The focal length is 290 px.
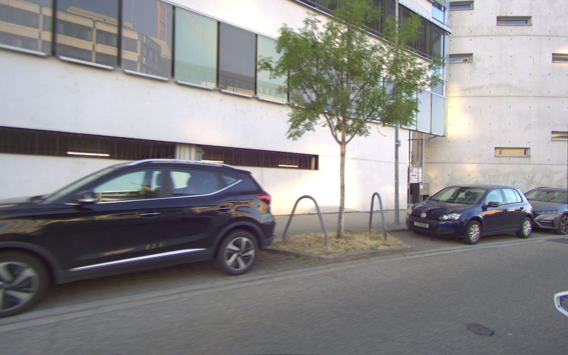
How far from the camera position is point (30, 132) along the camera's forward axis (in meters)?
7.76

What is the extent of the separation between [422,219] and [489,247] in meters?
1.52

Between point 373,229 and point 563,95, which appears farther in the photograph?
point 563,95

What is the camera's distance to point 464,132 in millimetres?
18152

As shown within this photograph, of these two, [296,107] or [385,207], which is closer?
[296,107]

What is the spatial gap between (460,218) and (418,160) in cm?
1222

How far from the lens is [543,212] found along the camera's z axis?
368 inches

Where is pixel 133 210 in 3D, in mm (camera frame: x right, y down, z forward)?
(-1838, 355, 3500)

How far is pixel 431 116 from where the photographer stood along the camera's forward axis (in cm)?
1658

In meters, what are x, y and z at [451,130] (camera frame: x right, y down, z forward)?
(10.37, -2.97, 18.26)

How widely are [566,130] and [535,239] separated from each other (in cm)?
1555

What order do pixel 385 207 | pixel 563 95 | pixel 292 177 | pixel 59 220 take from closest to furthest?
1. pixel 59 220
2. pixel 292 177
3. pixel 385 207
4. pixel 563 95

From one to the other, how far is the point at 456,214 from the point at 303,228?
12.6 ft

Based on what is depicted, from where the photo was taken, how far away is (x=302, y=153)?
12.5 meters

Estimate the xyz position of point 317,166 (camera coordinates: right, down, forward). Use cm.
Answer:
(127, -50, 1194)

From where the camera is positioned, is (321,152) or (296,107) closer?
(296,107)

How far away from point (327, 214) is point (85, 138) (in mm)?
8258

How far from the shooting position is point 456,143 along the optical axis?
18206 millimetres

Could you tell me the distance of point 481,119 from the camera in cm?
1808

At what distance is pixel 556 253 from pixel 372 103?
508 cm

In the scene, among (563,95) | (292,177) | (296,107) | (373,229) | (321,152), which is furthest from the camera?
(563,95)

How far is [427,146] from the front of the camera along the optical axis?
18450mm

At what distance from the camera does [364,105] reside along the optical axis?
18.8ft
